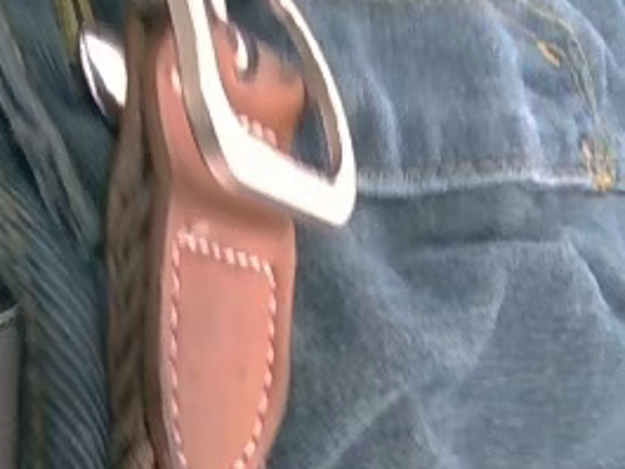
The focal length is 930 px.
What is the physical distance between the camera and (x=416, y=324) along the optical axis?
14.5 centimetres

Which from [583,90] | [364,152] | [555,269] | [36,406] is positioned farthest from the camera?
[583,90]

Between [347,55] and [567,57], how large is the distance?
8.4cm

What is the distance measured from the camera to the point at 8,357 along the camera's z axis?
9.2 centimetres

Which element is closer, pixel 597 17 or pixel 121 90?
pixel 121 90

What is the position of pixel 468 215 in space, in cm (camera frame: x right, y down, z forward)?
(2.7, -0.3, 16.3)

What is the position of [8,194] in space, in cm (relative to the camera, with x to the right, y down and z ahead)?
(-3.2, -0.4, 9.7)

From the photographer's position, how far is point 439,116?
0.16 m

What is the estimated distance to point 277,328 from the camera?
0.364ft

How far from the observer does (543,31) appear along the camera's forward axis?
20.8cm

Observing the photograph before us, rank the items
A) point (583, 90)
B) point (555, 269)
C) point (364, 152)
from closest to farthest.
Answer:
point (364, 152) < point (555, 269) < point (583, 90)

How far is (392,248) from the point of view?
0.15 meters

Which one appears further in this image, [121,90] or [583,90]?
[583,90]

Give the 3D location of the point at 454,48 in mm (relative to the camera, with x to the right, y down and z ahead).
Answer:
(27, -35, 175)

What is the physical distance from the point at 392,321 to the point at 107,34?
6.0 centimetres

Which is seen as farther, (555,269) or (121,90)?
(555,269)

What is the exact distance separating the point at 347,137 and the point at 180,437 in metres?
0.05

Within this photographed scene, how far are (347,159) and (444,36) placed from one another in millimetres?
56

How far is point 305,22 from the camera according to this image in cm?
14.6

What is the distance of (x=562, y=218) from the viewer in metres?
0.19

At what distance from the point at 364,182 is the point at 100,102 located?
4.9 centimetres

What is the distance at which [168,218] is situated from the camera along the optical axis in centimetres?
9.9
